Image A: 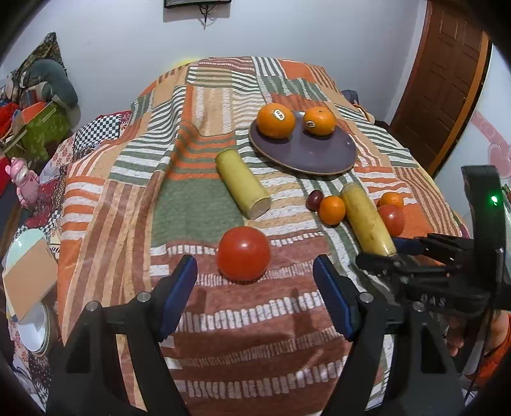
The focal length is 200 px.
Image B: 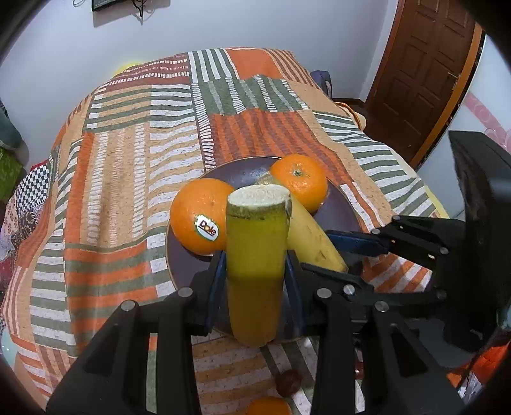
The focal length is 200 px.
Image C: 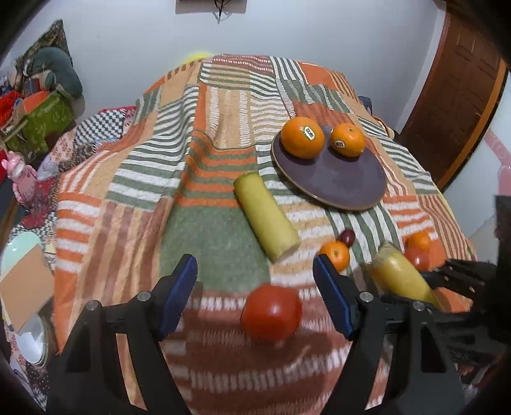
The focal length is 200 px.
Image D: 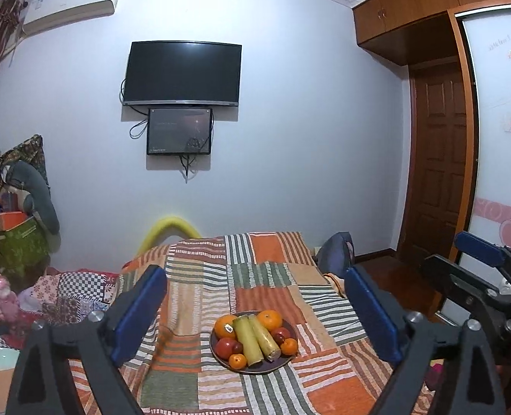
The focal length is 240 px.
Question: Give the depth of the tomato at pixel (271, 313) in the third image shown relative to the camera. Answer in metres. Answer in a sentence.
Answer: Looking through the camera, the tomato at pixel (271, 313) in the third image shown is about 0.122m away.

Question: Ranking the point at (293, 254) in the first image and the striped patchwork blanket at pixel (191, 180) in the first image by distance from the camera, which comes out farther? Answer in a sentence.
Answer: From the camera's viewpoint, the farther of the point at (293, 254) in the first image and the striped patchwork blanket at pixel (191, 180) in the first image is the striped patchwork blanket at pixel (191, 180) in the first image.

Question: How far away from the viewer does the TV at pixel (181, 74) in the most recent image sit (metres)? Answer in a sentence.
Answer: The TV at pixel (181, 74) in the most recent image lies at roughly 1.222m from the camera.

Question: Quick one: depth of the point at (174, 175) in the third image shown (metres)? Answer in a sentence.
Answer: By my estimate, the point at (174, 175) in the third image shown is 0.208m from the camera.

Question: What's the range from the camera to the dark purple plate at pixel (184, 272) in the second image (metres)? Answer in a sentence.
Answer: The camera is separated from the dark purple plate at pixel (184, 272) in the second image by 0.156m.

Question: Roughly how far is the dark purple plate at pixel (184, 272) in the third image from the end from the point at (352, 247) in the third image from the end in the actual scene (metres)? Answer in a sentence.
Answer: The point at (352, 247) in the third image from the end lies at a distance from the dark purple plate at pixel (184, 272) in the third image from the end of about 0.144m.

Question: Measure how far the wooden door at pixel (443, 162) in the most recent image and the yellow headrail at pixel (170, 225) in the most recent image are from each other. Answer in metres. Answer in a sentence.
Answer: Taking depth into account, the wooden door at pixel (443, 162) in the most recent image and the yellow headrail at pixel (170, 225) in the most recent image are 2.279m apart.

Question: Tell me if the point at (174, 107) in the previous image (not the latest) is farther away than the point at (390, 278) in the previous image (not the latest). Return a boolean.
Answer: true

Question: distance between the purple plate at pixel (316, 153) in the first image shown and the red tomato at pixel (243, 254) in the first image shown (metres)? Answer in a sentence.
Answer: The real-world distance between the purple plate at pixel (316, 153) in the first image shown and the red tomato at pixel (243, 254) in the first image shown is approximately 0.228m.

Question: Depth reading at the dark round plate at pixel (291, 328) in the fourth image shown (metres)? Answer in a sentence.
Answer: The dark round plate at pixel (291, 328) in the fourth image shown lies at roughly 0.494m from the camera.

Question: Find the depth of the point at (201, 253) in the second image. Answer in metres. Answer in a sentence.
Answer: The camera's distance to the point at (201, 253) in the second image comes out to 0.149m.

